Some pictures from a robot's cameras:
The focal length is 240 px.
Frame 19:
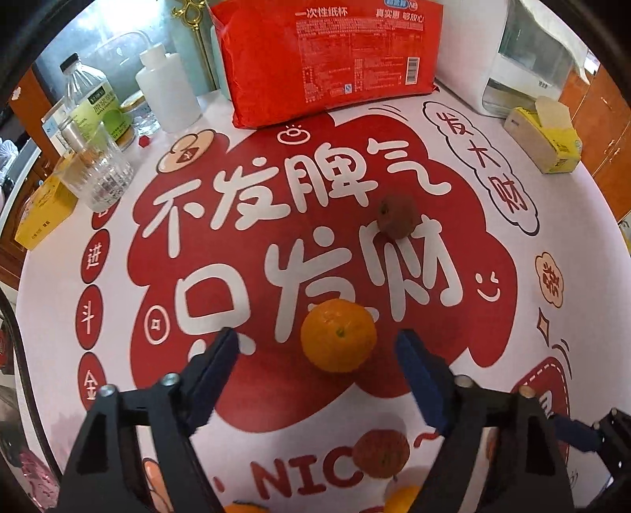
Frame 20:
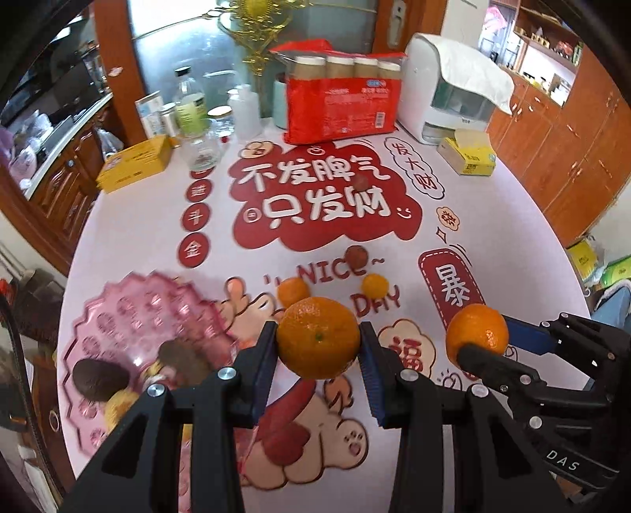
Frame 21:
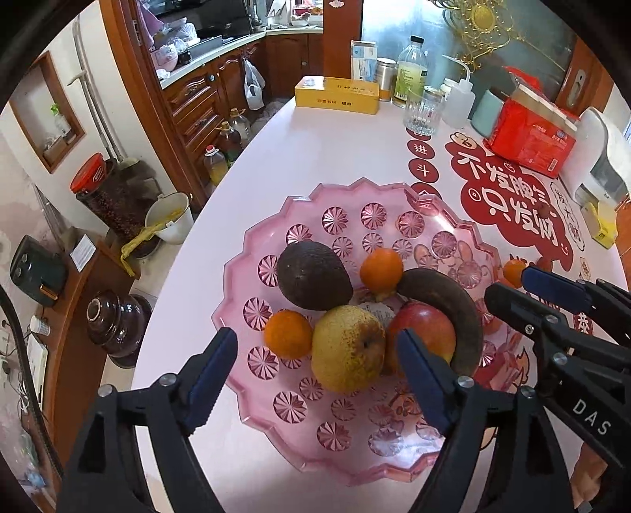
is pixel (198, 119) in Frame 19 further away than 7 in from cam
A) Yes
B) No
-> A)
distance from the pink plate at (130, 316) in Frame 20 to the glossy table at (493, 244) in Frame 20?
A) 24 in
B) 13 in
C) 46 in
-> A)
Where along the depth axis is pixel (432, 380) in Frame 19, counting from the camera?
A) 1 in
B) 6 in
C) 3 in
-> C)
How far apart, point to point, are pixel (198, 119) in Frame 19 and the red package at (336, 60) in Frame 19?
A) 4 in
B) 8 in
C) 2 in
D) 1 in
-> B)
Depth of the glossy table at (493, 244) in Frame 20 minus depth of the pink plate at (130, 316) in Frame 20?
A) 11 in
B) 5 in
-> B)
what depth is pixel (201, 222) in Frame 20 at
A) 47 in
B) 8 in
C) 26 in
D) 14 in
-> D)
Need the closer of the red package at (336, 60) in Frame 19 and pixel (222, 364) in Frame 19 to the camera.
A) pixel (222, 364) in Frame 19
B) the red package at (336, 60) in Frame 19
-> A)
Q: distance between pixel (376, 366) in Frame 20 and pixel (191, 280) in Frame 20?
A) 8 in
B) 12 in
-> B)
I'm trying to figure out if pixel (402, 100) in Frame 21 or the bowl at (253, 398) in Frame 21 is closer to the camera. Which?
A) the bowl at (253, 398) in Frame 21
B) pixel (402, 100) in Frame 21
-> A)
